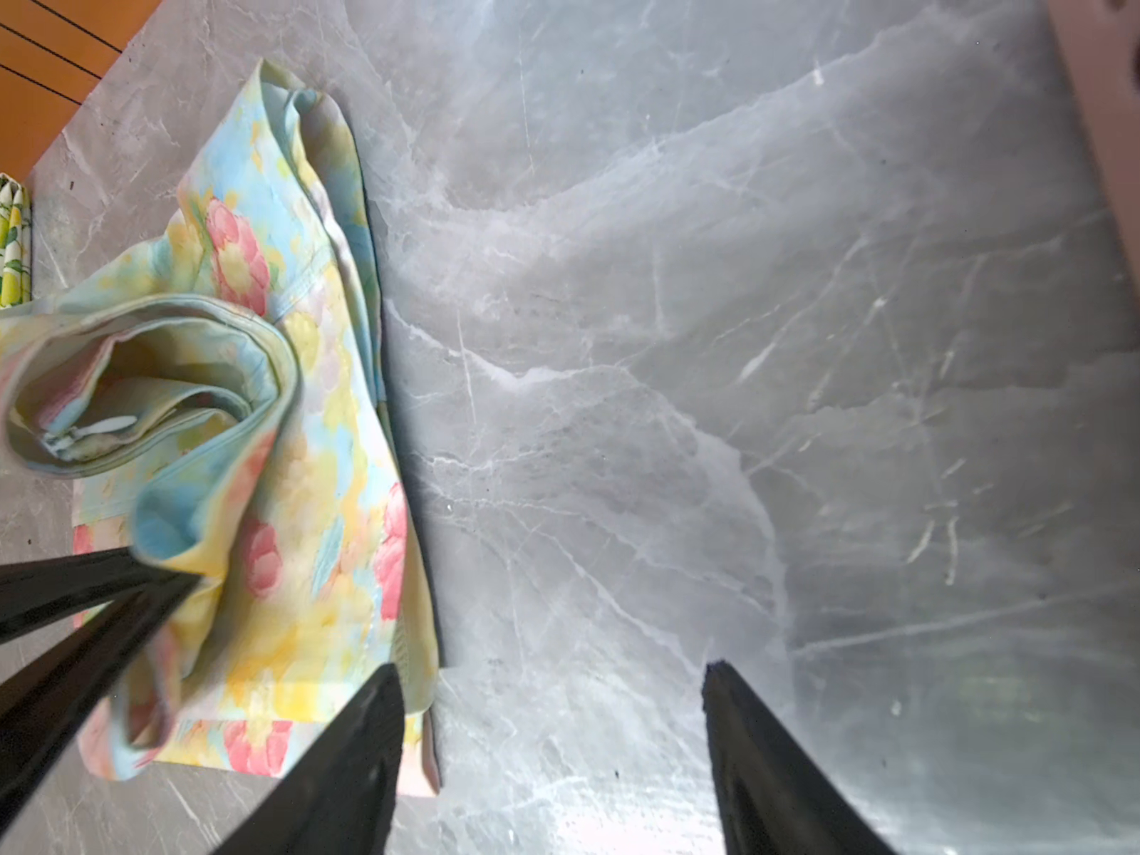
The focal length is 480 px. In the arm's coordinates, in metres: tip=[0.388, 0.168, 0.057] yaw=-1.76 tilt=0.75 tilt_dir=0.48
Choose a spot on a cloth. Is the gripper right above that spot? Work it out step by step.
Cloth: at (187, 384)
Where the gripper would land: (626, 624)
Error right in the image ~ -0.167 m
Error up in the image ~ 0.071 m
Image right, in the arm's axes = (cos(yaw), sin(yaw)) = (cos(-1.76), sin(-1.76)) = (-0.188, -0.982)
Image up, in the arm's axes = (-sin(yaw), cos(yaw)) = (0.982, -0.188)
Move = error right * image right + error up * image up = -0.167 * (-0.188, -0.982) + 0.071 * (0.982, -0.188) = (0.101, 0.151) m
Goal = tip + move = (0.388, 0.168) + (0.101, 0.151) = (0.489, 0.319) m
Length of the move = sqrt(0.101**2 + 0.151**2) = 0.182 m
Lined up (within 0.02 m)? 0.182 >= 0.02, so no
